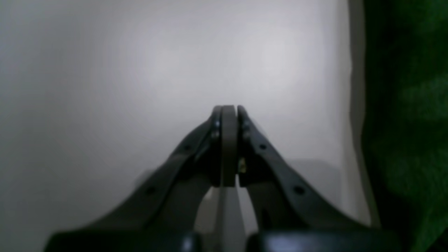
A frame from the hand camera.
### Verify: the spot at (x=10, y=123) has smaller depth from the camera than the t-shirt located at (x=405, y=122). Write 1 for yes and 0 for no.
0

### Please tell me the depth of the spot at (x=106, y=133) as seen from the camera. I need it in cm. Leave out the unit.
13.1

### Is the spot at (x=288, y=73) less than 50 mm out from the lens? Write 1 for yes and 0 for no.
0

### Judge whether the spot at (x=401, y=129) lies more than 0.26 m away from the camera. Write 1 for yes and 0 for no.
0

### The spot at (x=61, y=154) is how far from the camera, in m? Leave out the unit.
0.133

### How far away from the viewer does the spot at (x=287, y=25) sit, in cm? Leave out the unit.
12.4

